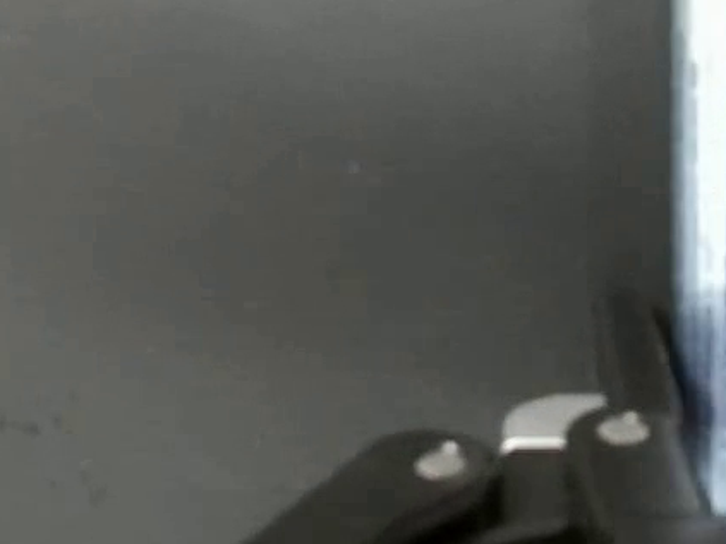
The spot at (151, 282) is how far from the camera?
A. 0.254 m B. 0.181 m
B
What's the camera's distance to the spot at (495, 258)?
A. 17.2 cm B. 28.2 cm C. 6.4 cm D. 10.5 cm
A
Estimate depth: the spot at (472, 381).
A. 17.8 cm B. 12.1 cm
A
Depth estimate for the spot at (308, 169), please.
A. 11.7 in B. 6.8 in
B
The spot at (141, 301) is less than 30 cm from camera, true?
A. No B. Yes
B
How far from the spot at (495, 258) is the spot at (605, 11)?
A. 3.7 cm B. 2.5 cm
A
